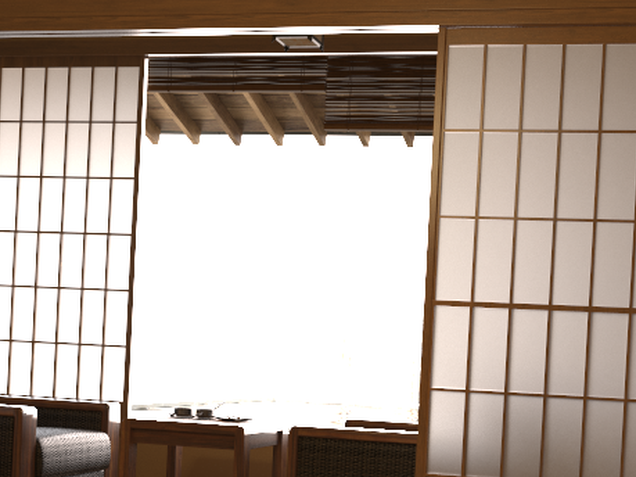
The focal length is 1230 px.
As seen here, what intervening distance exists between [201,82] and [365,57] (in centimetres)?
86

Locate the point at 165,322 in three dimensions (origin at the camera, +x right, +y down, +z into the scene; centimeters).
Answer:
(-159, 88, 1293)

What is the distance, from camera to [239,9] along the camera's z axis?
4.48 meters

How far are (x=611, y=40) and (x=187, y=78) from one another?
2869 millimetres

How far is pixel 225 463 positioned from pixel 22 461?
4.46ft

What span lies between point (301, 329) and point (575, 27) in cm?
854

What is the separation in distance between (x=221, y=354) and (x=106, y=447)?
7.10 m

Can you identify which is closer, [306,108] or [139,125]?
[139,125]

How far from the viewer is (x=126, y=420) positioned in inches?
199

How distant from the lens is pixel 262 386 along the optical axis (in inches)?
493

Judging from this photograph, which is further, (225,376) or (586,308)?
(225,376)

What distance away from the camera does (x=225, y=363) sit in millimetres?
12679

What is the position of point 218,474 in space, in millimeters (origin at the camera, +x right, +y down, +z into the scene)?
(-502, 1182, 6113)

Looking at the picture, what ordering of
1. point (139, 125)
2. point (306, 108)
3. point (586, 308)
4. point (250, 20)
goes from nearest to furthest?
point (586, 308)
point (250, 20)
point (139, 125)
point (306, 108)

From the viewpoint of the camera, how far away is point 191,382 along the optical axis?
41.9ft

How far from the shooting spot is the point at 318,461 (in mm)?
4588

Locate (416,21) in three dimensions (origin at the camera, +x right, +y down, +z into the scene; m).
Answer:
(0.34, -0.73, 4.28)

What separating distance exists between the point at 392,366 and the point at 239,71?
6232 millimetres

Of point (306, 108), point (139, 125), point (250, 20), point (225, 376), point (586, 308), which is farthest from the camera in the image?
point (225, 376)

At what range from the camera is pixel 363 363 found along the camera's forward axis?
12.2m

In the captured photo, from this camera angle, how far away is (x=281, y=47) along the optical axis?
20.5ft

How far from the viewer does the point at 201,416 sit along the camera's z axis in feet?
17.4
